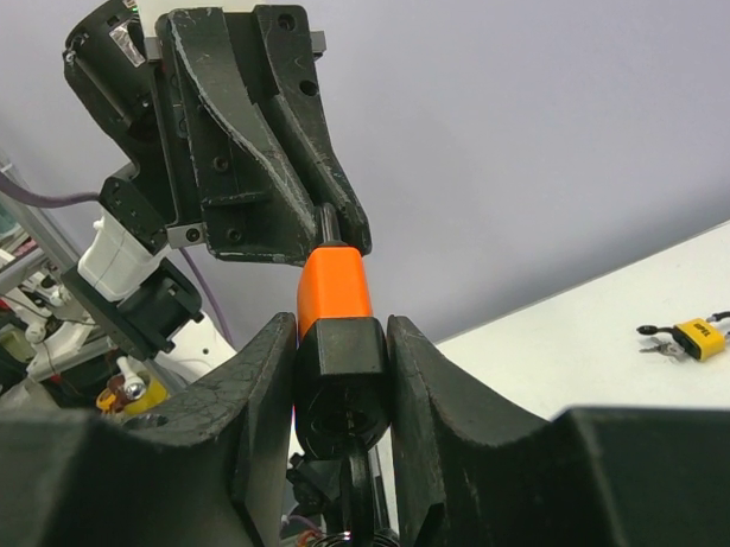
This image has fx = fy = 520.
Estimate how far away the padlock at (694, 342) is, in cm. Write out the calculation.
True span ≈ 4.8 cm
Edge pixels: (691, 321), (698, 359)
Span in the image = √((698 - 691)² + (359 - 321)²) = 39 px
Depth = focal length · true span / span in the image = 520 · 4.8 / 39 = 64.0 cm
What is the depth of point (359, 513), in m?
0.107
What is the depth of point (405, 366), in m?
0.103
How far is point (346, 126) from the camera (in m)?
0.706
